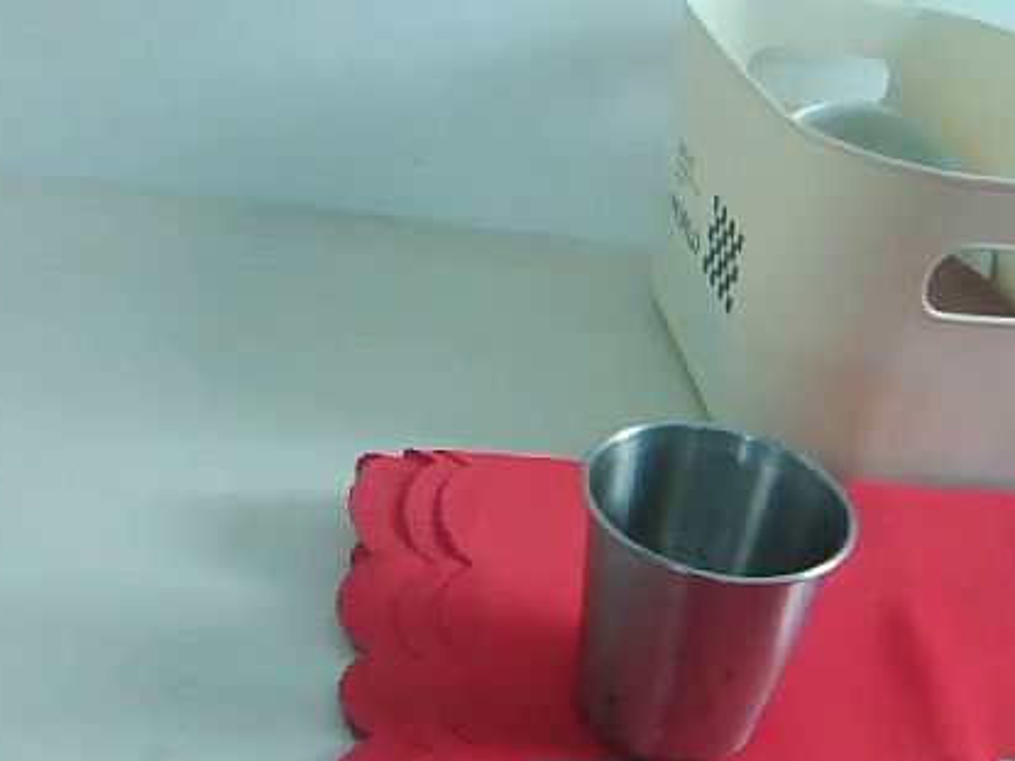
Is the cup at pixel column 712, row 588 narrow enough for gripper fingers that max out at 10cm? Write 1 for yes and 0 for no.
1

Does the cup at pixel column 712, row 588 need to be pushed right or left to be horizontally centred in the photo?
Left

